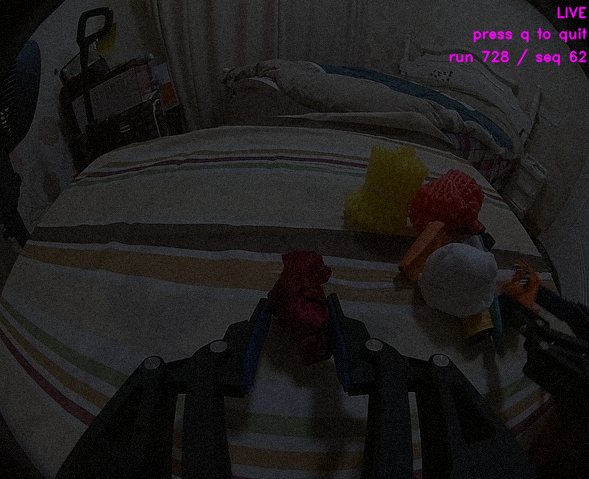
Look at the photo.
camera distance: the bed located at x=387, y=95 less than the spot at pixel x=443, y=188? No
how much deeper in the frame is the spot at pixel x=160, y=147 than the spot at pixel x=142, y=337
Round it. 18 cm
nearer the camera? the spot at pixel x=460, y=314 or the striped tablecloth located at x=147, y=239 The spot at pixel x=460, y=314
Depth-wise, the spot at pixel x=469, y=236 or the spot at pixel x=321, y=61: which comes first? The spot at pixel x=469, y=236
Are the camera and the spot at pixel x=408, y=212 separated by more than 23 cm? No
